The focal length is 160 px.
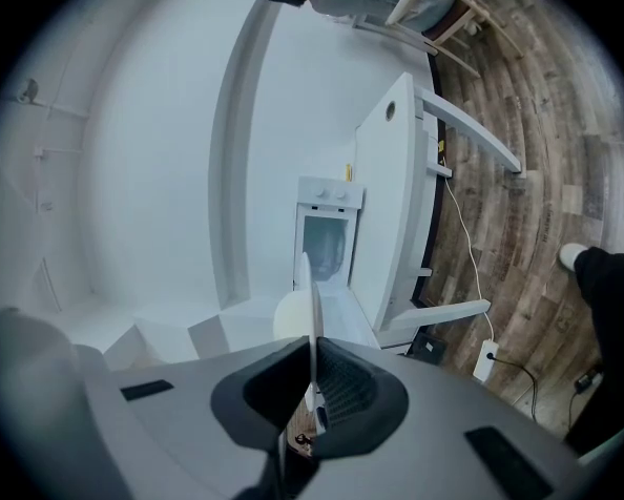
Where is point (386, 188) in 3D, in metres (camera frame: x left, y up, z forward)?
(-0.215, 0.182, 0.422)

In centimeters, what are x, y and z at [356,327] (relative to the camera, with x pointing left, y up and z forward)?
(-14.1, -24.7, 46.2)

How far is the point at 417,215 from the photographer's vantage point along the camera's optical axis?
1.220ft

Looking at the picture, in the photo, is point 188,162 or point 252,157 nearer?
point 188,162

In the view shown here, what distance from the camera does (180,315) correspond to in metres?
0.771

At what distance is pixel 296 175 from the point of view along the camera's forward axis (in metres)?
0.866

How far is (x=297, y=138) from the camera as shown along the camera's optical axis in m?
0.808

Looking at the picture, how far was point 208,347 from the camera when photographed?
803 mm

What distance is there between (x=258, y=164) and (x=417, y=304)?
4.903 feet

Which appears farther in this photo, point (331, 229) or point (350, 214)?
point (331, 229)

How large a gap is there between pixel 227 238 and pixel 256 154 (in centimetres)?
53.0

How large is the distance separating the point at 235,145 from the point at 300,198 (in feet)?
2.099

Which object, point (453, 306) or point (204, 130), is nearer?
point (453, 306)

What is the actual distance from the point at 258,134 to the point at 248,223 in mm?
524

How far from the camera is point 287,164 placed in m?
0.846

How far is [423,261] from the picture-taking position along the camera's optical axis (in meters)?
1.043

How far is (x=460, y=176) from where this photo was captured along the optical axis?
76.0 centimetres
